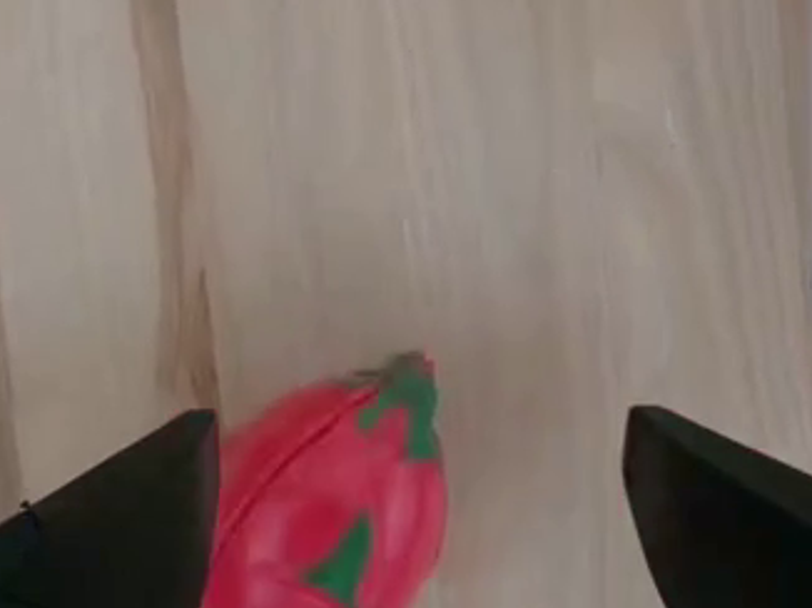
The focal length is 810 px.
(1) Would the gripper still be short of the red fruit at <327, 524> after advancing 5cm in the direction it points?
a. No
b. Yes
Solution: a
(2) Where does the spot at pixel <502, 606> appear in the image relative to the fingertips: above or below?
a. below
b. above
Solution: a
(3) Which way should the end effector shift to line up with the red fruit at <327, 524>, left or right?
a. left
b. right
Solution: a
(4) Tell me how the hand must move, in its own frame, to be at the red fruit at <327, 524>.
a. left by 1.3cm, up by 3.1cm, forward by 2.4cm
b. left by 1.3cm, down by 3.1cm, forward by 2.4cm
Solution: b
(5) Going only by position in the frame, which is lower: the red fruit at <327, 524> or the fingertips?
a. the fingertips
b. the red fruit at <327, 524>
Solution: b
